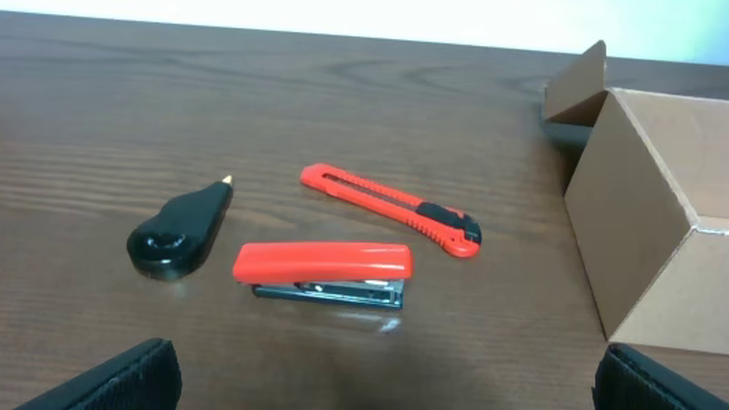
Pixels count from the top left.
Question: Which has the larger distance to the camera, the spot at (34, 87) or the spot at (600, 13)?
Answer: The spot at (600, 13).

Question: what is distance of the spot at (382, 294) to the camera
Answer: About 0.270 metres.

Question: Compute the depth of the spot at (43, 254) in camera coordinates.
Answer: About 0.300 metres.

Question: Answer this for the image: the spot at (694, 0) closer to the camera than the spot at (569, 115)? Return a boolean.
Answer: False

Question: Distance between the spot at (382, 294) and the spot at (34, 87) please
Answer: About 0.418 metres.

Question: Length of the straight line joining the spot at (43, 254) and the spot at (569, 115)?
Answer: About 0.405 metres.

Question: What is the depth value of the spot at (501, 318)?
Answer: About 0.275 metres.

